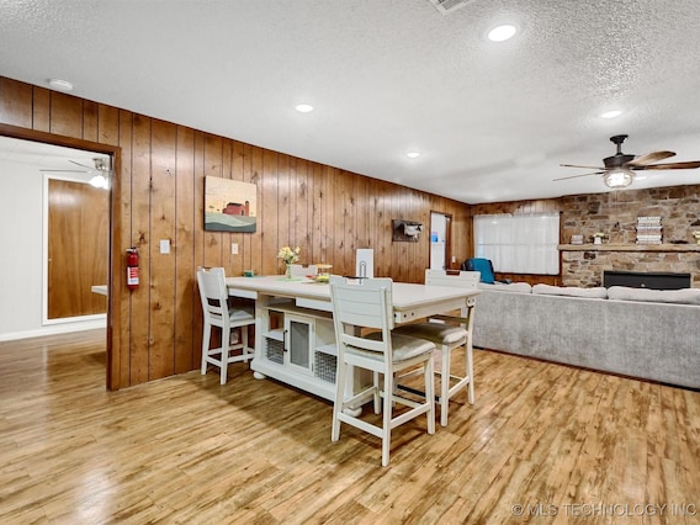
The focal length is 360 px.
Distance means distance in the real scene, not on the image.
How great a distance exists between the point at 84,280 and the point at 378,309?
5.34 m

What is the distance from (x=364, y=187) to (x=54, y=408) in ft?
14.8

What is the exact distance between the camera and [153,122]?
130 inches

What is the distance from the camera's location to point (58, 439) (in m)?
2.25

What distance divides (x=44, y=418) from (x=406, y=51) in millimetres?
3451

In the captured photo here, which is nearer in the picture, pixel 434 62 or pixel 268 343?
pixel 434 62

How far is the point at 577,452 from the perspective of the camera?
2184 mm

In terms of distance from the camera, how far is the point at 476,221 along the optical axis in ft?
30.0

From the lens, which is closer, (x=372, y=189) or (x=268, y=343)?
(x=268, y=343)

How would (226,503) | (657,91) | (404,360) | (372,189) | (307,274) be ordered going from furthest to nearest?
(372,189) > (307,274) > (657,91) > (404,360) > (226,503)

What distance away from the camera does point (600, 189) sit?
6899 mm

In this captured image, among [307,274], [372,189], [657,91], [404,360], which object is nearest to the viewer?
[404,360]

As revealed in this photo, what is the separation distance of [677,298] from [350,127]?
338 cm

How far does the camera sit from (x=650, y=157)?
11.6ft

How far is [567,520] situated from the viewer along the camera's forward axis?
1.63 metres

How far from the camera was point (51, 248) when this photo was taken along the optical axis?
16.5 ft

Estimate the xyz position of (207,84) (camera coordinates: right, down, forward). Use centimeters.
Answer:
(-104, -130, 264)

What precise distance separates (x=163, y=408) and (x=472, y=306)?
2.48m

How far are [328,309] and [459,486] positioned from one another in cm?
124

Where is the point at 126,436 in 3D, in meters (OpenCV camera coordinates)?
(-1.43, 1.11, 2.29)

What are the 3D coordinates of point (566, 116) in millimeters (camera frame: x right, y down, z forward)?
(1911, -1293, 3264)

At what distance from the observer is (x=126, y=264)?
122 inches

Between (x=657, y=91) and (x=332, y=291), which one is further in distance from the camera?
(x=657, y=91)
